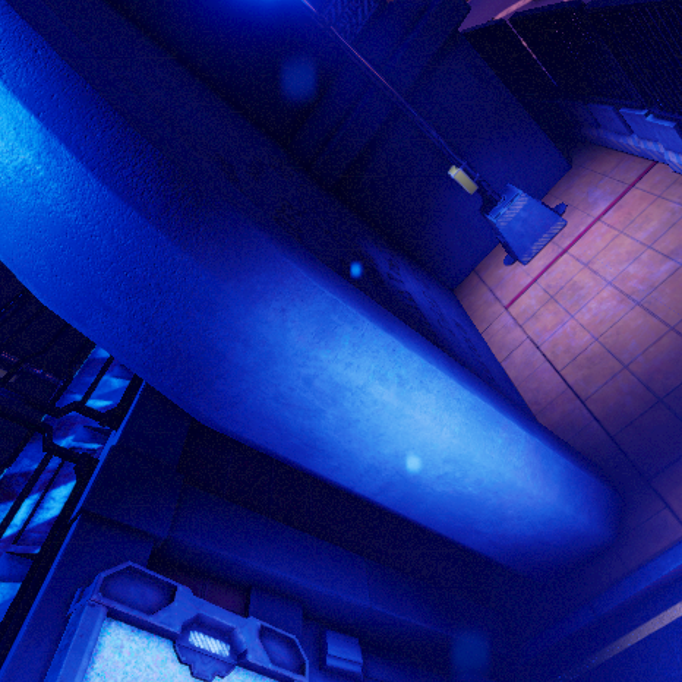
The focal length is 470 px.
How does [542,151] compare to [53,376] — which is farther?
[542,151]

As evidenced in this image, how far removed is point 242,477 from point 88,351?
5.77m

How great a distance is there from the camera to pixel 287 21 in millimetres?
8056

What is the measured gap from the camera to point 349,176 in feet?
29.3

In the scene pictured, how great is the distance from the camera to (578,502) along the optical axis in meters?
4.47

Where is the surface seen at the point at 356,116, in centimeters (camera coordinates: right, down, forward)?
(31, -384, 816)

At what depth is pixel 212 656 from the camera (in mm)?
2798

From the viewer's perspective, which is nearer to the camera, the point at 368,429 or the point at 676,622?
the point at 368,429

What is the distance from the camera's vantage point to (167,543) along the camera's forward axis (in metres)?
3.47

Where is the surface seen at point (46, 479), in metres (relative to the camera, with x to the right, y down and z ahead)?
(-2.49, 1.19, 4.20)

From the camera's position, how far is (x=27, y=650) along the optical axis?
97.4 inches

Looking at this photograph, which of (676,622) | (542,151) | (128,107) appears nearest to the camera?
(128,107)

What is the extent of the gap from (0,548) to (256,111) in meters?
7.65

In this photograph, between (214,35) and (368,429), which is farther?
(214,35)

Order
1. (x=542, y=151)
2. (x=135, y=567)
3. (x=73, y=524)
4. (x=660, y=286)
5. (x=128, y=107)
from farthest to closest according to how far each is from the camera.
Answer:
1. (x=542, y=151)
2. (x=660, y=286)
3. (x=128, y=107)
4. (x=73, y=524)
5. (x=135, y=567)

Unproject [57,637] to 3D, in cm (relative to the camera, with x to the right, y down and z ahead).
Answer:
(-149, 158, 259)

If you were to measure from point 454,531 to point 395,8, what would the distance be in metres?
8.18

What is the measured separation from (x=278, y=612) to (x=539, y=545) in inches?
105

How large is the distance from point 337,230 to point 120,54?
127 inches

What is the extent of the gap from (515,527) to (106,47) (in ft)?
22.4

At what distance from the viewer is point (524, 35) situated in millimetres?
7968

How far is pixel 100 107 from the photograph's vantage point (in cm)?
326

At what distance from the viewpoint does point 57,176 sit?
3186 millimetres
